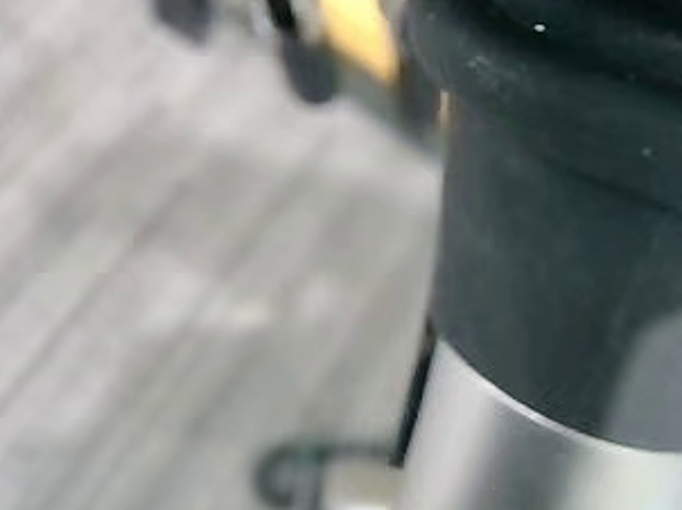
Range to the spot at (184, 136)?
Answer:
about 65.9 centimeters
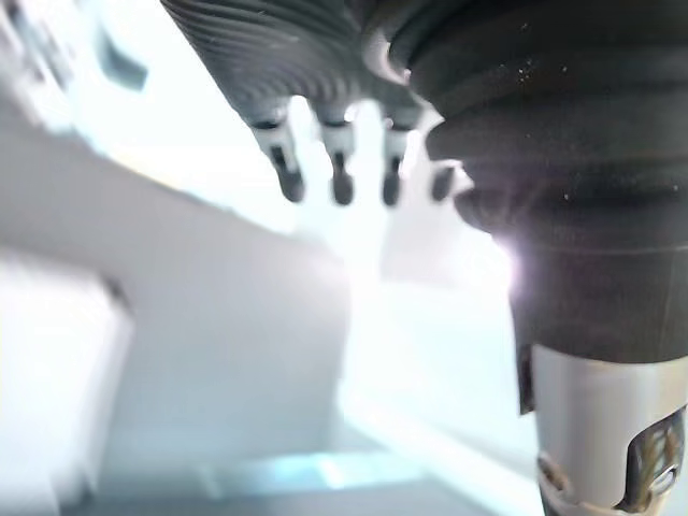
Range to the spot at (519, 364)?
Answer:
about 7.4 centimeters
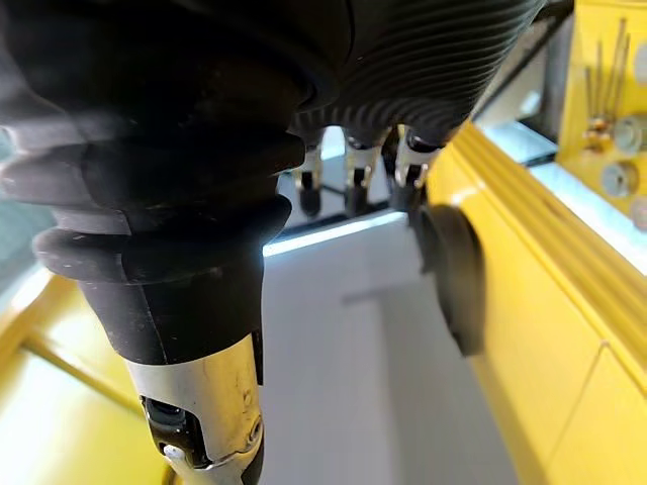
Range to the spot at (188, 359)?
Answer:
about 6.1 centimeters
